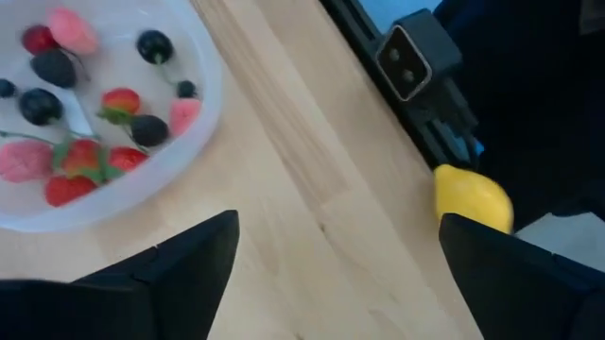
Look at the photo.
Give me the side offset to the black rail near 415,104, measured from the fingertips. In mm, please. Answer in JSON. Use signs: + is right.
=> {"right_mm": 73}
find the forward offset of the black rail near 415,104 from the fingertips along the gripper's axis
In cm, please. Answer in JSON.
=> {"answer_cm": 14.0}
